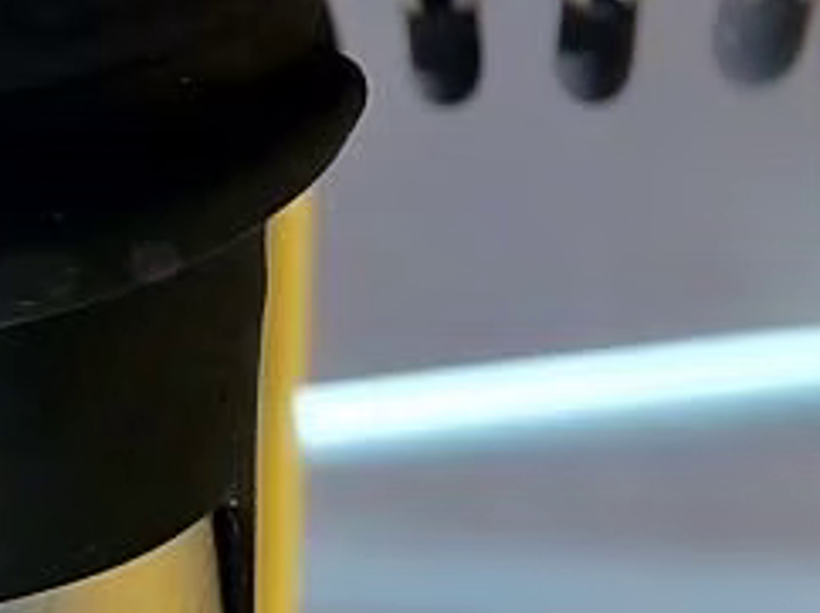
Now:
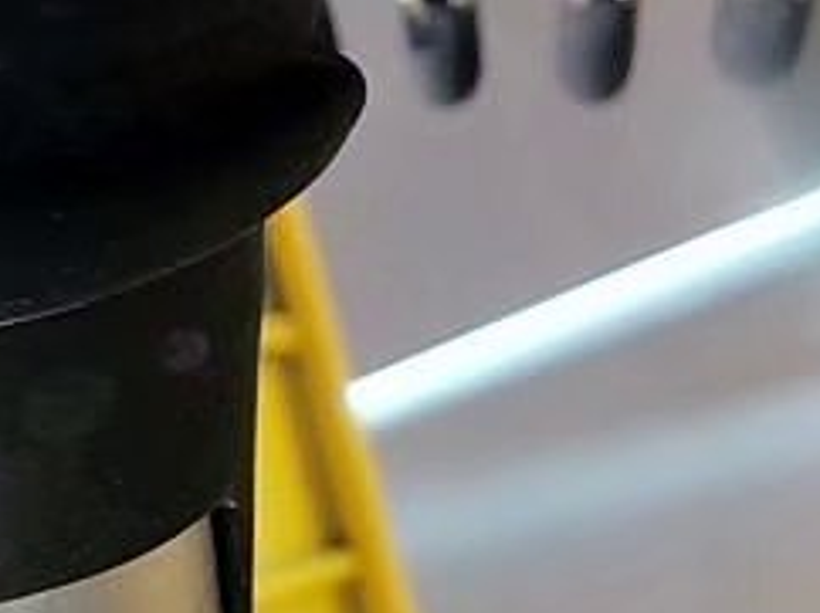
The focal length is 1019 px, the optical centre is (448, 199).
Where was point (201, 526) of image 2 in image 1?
on the gripper
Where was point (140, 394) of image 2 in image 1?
on the gripper
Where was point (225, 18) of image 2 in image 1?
on the gripper
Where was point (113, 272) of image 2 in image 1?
on the gripper
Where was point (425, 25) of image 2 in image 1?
on the gripper
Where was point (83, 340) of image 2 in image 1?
on the gripper
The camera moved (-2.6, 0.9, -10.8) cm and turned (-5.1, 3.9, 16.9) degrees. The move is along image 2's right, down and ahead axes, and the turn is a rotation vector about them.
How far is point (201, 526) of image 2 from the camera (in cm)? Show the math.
Match in image 1: it moves with the camera, so can't triangulate
Estimated depth ≈ 9.0 cm
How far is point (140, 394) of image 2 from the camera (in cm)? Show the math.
Match in image 1: it moves with the camera, so can't triangulate
Estimated depth ≈ 8.0 cm
